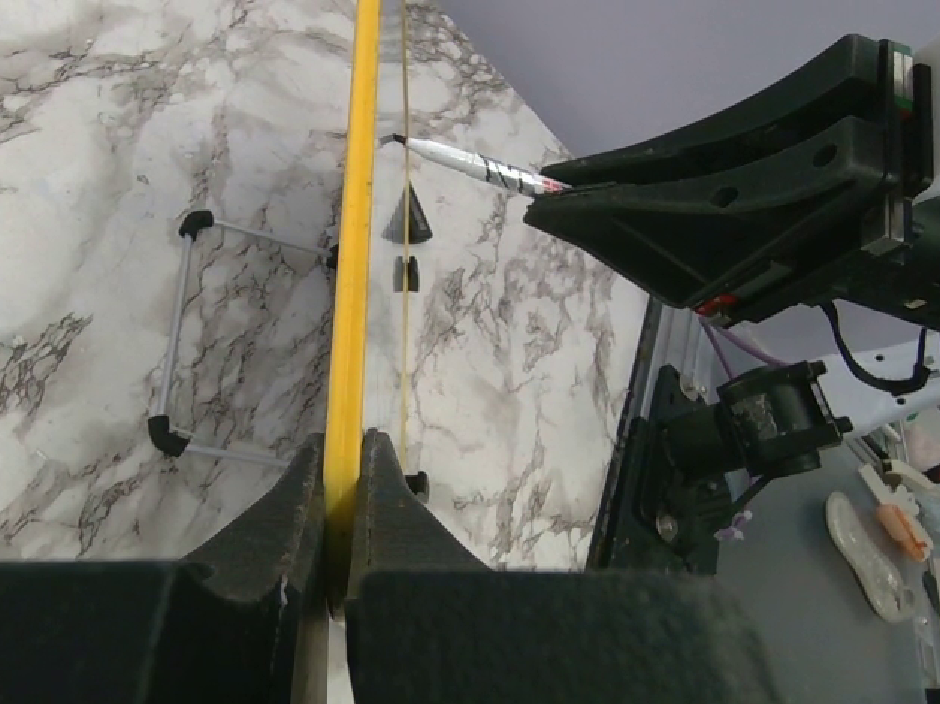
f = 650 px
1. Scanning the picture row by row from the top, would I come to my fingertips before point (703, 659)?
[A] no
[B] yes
[B] yes
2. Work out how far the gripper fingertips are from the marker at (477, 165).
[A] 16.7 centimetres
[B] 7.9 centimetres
[A] 16.7 centimetres
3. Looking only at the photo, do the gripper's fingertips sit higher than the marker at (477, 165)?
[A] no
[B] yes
[A] no
